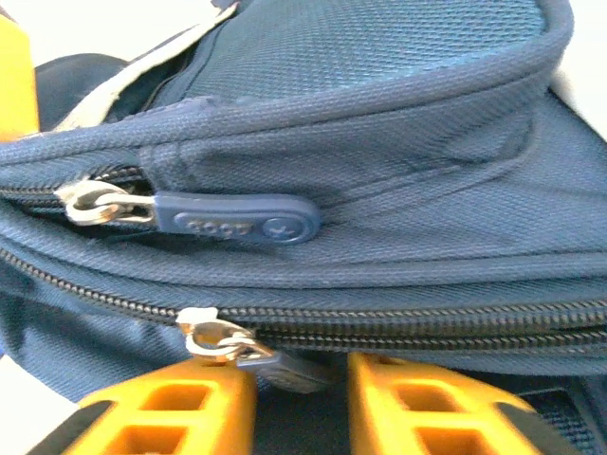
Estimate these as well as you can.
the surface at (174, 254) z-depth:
73 millimetres
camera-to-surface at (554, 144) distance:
76 millimetres
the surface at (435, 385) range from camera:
71 millimetres
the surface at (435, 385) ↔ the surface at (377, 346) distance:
14 millimetres
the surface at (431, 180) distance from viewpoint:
67 millimetres
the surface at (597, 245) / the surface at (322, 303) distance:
49 millimetres
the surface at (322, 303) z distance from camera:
68 millimetres
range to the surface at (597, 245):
65 millimetres
